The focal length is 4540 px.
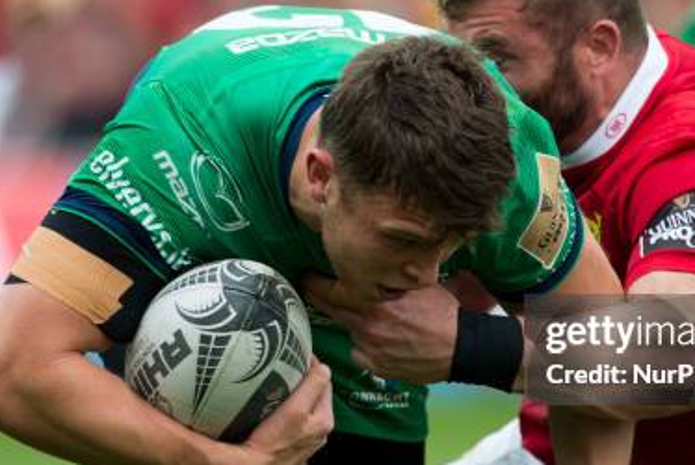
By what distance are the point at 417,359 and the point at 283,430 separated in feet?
1.15

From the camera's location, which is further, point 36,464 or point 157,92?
point 36,464

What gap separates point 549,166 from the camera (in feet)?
28.1

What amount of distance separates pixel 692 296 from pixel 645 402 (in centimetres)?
26

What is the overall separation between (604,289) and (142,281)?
0.93 m

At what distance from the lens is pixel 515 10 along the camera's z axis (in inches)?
368

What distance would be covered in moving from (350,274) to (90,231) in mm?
488

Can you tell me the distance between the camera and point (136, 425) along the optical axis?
27.3 feet

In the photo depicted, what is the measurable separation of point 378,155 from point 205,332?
1.77 feet

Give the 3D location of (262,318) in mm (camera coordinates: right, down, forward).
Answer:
(-156, 160, 8387)

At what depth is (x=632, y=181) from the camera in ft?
30.3

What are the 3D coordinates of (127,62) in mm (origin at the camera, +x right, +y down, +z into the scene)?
(-1287, -994, 26538)

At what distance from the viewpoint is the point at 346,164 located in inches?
317

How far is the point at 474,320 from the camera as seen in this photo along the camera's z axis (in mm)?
8818

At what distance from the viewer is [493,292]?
9.05m

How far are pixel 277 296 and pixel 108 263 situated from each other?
0.34 m

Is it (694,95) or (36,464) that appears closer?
(694,95)

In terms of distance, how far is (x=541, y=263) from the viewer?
859cm

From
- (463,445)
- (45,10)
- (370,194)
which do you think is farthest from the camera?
(463,445)

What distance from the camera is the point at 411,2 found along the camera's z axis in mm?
26932

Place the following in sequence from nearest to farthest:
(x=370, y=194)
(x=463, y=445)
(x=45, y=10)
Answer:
(x=370, y=194) → (x=45, y=10) → (x=463, y=445)

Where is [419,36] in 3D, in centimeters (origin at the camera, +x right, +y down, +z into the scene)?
(13, -37, 846)
